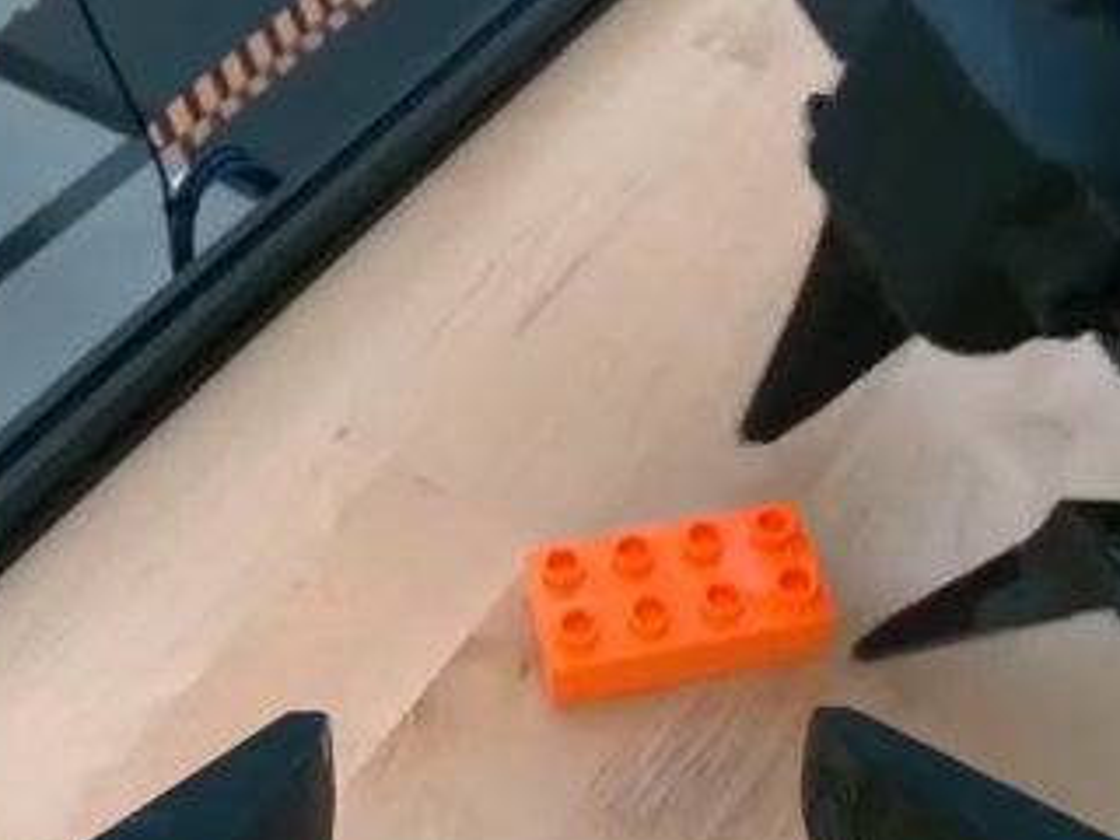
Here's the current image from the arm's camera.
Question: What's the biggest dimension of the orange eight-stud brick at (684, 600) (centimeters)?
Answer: 6.3 centimeters

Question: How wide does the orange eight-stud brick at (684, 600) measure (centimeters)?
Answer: 3.7 centimeters

